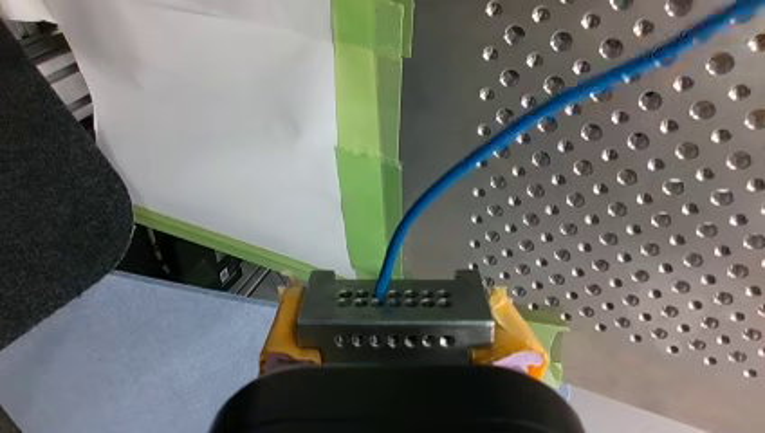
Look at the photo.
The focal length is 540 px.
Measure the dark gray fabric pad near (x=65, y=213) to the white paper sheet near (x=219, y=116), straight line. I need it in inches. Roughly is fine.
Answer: 8
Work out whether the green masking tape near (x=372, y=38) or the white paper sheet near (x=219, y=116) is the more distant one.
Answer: white paper sheet
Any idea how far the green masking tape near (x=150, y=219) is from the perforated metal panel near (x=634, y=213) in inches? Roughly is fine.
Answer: 16
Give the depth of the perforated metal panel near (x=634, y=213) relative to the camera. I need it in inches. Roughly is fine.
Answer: 11
